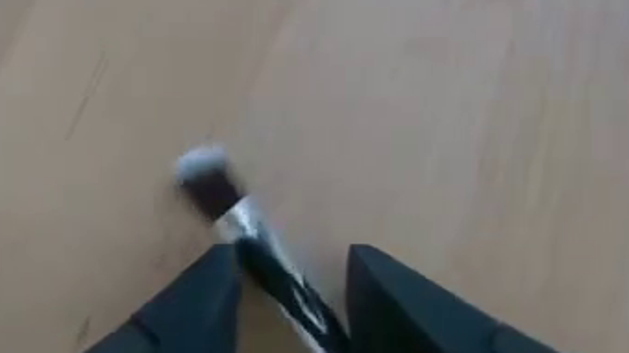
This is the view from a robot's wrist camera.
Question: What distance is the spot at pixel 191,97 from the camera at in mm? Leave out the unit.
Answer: 107

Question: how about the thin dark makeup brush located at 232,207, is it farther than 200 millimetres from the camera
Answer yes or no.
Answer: no

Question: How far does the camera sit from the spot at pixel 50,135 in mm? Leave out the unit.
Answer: 100

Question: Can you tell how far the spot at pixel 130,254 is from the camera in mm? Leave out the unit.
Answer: 100

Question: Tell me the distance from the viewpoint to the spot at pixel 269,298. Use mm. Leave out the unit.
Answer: 103

